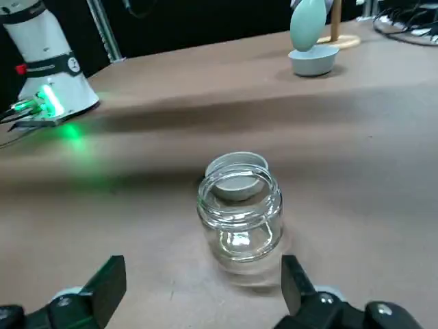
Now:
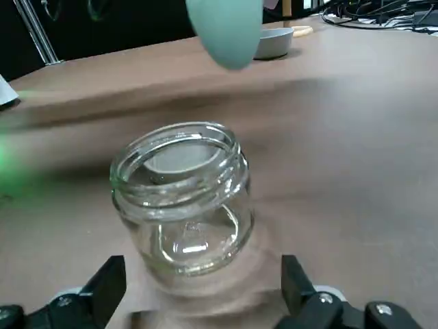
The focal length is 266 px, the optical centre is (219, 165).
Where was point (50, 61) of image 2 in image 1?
[115, 58]
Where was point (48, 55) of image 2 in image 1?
[113, 51]
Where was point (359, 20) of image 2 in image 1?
[411, 31]
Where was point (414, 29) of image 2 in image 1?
out of view
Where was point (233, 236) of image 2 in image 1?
[268, 240]
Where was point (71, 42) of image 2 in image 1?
[134, 42]
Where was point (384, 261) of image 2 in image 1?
[365, 268]
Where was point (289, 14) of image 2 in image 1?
[338, 25]
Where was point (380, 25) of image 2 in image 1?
[431, 39]
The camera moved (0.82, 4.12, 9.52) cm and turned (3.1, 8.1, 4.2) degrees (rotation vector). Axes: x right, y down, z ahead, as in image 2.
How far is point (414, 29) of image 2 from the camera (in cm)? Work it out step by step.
Match in image 1: out of view, so can't triangulate
Depth ≈ 60.1 cm
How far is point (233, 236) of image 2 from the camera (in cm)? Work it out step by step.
Match in image 1: (268, 240)
Lens distortion: small
With the camera's turn undone = (268, 240) rotated by (-3.1, -8.1, -4.2) degrees = (236, 252)
Shift in y = 252 - 236 = 16 px
Pixels from centre = 252 - 165 = 87 px
Depth = (focal length * move down - pixels from centre * move ahead) / shift = (266 * 4.12 - 87 * 9.52) / 16 = (1095.92 - 828.24) / 16 = 267.68 / 16 = 16.7 cm
